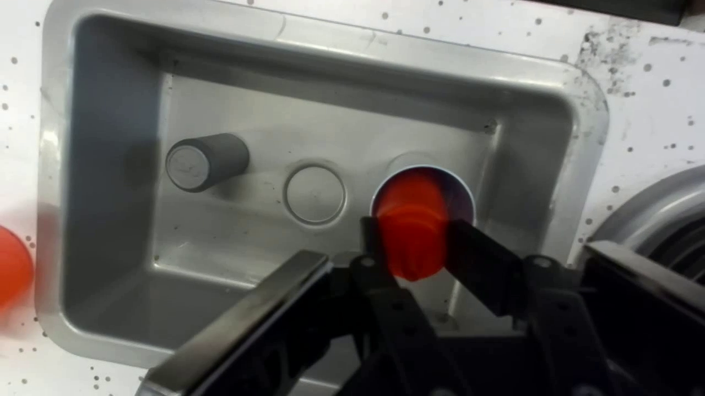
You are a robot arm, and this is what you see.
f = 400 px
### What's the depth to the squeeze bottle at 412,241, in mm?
164 millimeters

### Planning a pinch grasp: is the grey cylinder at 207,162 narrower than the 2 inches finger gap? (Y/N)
Y

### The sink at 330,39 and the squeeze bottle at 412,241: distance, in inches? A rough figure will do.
4 inches

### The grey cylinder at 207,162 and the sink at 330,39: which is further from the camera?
The grey cylinder

